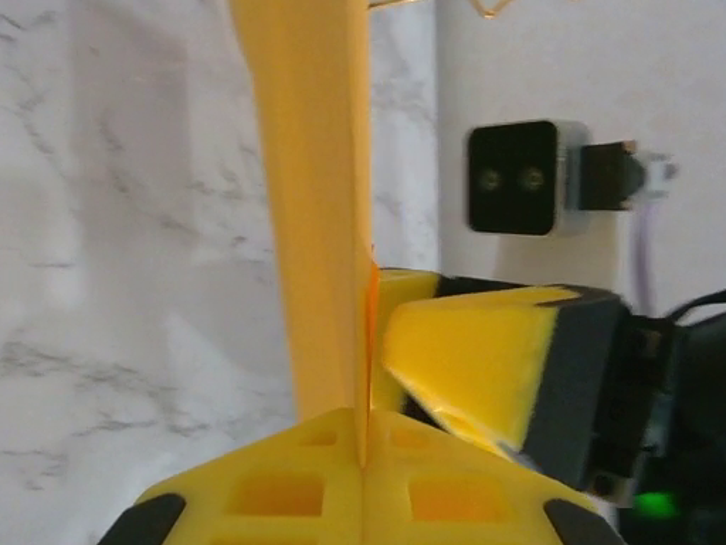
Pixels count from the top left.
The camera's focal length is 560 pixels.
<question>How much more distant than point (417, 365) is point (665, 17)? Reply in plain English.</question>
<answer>It's 51.6 centimeters farther away.</answer>
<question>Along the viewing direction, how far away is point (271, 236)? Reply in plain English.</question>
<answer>Somewhere near 36.2 centimeters.</answer>
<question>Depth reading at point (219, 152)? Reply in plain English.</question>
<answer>It's 31.4 centimeters away.</answer>
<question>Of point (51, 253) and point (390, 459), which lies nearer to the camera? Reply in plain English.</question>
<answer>Point (390, 459), I think.</answer>
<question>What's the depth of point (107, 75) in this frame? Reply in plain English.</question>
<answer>Point (107, 75) sits about 24.3 centimeters away.</answer>
